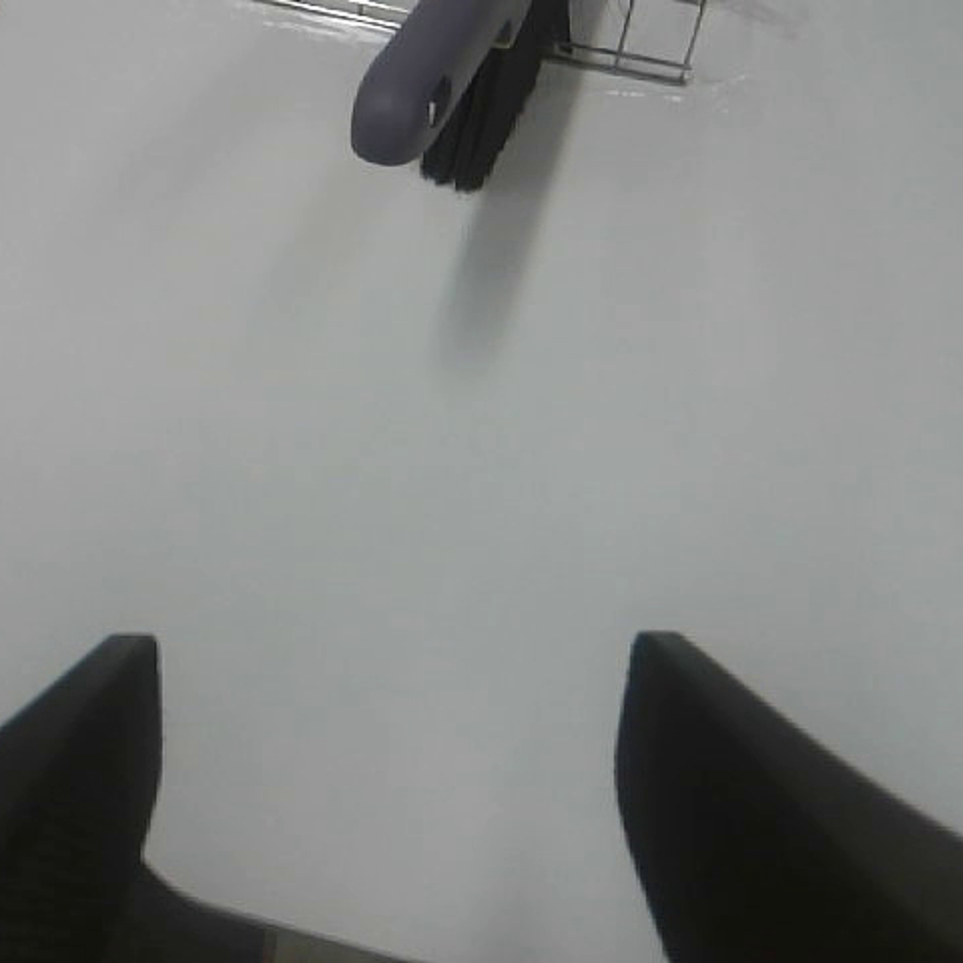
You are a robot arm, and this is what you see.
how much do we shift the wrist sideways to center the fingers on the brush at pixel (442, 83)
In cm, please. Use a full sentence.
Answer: The arm's lateral step to align the jaws with the brush at pixel (442, 83) is 2.2 centimeters right.
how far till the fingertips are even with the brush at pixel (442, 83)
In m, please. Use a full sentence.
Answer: To be level with the brush at pixel (442, 83), the gripper must still advance 0.250 meters.
